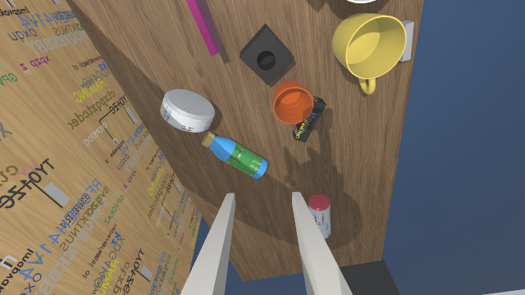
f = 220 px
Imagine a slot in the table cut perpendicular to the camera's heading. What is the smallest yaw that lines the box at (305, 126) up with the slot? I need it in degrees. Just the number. 71
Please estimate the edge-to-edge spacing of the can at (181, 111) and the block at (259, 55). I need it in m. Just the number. 0.098
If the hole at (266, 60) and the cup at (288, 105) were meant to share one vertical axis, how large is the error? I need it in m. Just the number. 0.081
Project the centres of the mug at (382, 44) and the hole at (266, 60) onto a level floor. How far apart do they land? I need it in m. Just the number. 0.151
